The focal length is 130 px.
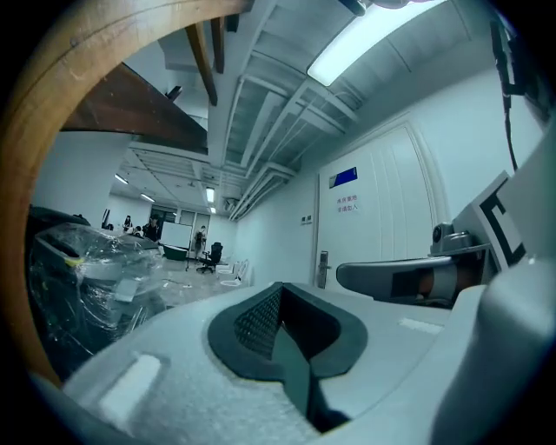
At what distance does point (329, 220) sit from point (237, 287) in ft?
8.116

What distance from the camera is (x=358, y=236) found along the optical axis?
83.8 centimetres

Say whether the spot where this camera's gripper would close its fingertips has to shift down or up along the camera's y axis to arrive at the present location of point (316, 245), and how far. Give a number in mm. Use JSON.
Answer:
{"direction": "down", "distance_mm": 199}

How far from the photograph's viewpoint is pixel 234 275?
3360 mm

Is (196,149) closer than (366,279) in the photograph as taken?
No

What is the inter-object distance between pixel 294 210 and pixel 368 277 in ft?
5.497

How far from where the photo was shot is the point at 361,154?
0.892 m

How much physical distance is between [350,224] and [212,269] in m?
5.118

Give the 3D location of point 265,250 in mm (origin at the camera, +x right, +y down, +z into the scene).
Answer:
(-270, 579, 2405)

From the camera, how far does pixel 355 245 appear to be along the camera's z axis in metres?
0.840

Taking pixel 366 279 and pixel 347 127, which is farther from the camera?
pixel 347 127

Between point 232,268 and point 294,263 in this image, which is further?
point 232,268

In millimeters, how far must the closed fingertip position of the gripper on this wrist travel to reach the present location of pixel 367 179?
1025

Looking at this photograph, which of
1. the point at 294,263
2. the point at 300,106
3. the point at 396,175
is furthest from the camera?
the point at 294,263

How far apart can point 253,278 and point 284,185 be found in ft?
6.872

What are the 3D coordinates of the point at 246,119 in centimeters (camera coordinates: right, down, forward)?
(-39.6, -118.8, 130.5)

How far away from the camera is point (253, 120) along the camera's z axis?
4.327 ft

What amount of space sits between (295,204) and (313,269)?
35.51 inches

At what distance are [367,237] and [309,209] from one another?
762 millimetres

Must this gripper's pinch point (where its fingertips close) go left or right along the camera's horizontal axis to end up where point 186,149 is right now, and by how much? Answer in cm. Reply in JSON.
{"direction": "left", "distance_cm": 136.9}

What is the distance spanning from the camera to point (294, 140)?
149.6 centimetres

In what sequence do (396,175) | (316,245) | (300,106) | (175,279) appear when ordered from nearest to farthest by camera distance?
(396,175) < (300,106) < (316,245) < (175,279)

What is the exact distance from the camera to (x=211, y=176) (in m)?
2.776

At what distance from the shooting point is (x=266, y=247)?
238.7cm

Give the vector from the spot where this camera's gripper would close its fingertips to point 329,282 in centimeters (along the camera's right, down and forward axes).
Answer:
(38.7, 44.7, 83.4)

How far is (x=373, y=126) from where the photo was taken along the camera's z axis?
801 millimetres

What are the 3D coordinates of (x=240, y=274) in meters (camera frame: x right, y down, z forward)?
(-0.914, 1.258, 2.833)
